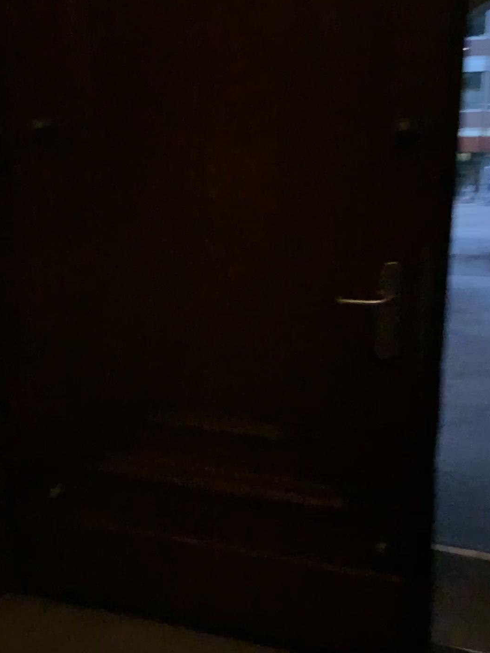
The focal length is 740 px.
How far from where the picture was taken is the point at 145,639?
217cm

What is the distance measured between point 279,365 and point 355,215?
18.1 inches

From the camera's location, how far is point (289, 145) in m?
1.86

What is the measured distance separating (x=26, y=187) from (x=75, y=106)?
29 centimetres

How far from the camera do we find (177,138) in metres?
1.97

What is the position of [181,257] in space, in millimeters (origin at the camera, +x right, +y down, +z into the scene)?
(-176, -190, 2040)

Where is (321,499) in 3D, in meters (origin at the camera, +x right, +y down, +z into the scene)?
(0.21, 0.47, 2.03)

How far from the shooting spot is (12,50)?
2.08m

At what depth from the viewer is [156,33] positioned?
1.92 metres

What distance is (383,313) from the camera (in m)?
1.83

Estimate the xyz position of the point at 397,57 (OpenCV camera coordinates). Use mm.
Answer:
(358, -629, 1701)

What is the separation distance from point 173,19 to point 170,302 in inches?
29.6

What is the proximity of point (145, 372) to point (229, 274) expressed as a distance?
40 centimetres

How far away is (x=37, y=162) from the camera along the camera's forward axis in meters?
2.13

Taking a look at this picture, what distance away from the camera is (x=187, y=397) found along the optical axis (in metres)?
2.12

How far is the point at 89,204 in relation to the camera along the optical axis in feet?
6.88
